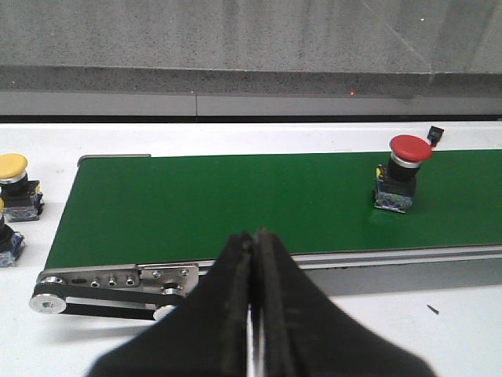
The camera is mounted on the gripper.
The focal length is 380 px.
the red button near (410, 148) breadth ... 4 centimetres
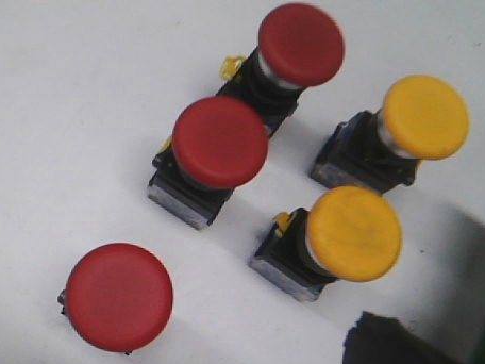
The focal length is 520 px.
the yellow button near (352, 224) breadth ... 4 centimetres
